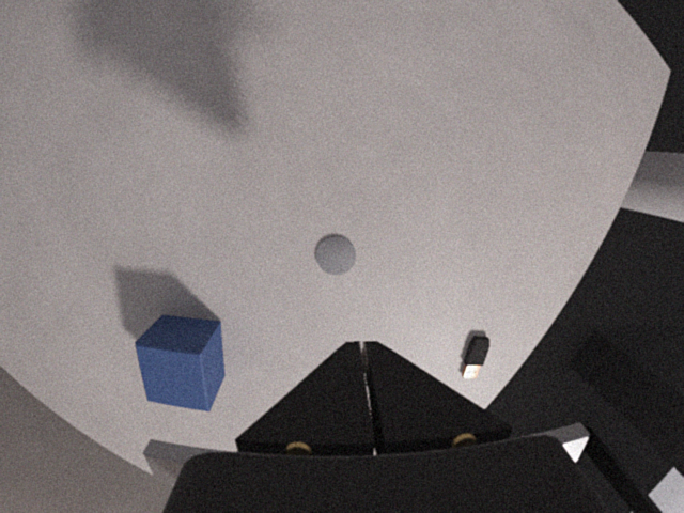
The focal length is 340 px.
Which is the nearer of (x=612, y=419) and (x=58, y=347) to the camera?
(x=58, y=347)

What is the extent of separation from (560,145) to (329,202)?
0.173 metres

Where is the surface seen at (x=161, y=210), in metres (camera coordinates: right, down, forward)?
(-0.119, -0.031, 0.204)

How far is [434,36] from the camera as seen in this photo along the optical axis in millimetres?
184

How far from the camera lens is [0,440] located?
0.899 feet

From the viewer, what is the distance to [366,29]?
182mm

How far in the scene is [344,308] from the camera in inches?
8.94

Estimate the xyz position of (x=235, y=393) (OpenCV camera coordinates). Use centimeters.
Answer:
(-8.2, 10.6, 24.1)

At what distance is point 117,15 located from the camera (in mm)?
164

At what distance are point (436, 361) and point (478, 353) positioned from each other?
0.032 metres

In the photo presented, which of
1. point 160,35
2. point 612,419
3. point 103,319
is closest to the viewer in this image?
point 160,35

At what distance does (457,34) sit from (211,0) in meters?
0.164

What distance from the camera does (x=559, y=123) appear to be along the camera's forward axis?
20.1 centimetres

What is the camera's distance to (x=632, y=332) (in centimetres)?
132.2

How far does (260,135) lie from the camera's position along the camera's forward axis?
0.643 ft

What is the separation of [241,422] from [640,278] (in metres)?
1.852

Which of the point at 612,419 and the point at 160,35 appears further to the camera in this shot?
the point at 612,419

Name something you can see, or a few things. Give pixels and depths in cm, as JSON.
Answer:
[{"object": "plug", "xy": [476, 356], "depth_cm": 23.5}, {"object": "coin", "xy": [336, 255], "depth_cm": 21.6}, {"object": "cube", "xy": [182, 361], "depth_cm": 18.2}]
